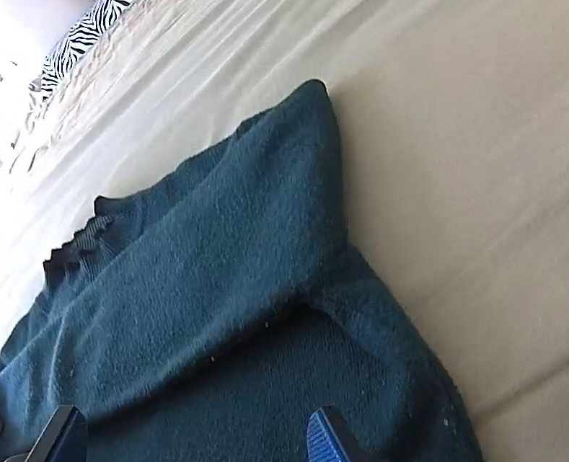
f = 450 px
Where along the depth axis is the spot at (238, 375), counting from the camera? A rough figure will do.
8 inches

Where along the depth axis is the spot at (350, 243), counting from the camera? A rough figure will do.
8 inches

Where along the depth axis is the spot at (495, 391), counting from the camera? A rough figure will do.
5 inches

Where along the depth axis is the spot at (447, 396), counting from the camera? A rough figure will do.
6 inches

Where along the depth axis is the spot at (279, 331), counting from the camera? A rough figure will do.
8 inches

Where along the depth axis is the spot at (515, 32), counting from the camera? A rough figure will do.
8 inches

